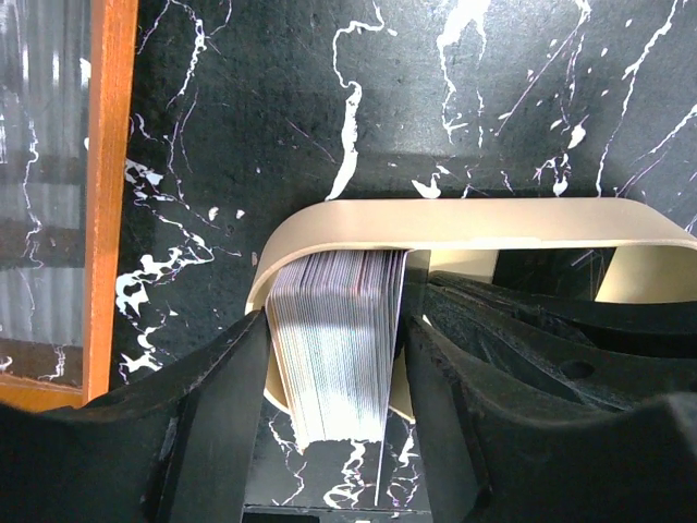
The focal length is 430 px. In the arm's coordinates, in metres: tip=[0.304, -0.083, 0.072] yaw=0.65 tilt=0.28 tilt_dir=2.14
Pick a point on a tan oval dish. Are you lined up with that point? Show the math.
Tan oval dish: pixel (651, 269)
Where the gripper would land: (335, 318)
Error right in the picture ~ 0.145 m
Error up in the picture ~ -0.011 m (measured in the arm's xy plane; from this camera angle, the point appears above the landing spot)
Picture right, in the arm's axes = (cos(yaw), sin(yaw)) = (cos(0.65), sin(0.65)) = (0.796, 0.605)
Picture up, in the arm's axes = (-sin(yaw), cos(yaw)) = (-0.605, 0.796)
Move = error right * picture right + error up * picture up = 0.145 * (0.796, 0.605) + (-0.011) * (-0.605, 0.796) = (0.122, 0.079) m
New position = tip + move = (0.304, -0.083) + (0.122, 0.079) = (0.426, -0.004) m
Distance to move = sqrt(0.122**2 + 0.079**2) = 0.145 m
Lined up (within 0.02 m)? 0.145 >= 0.02, so no
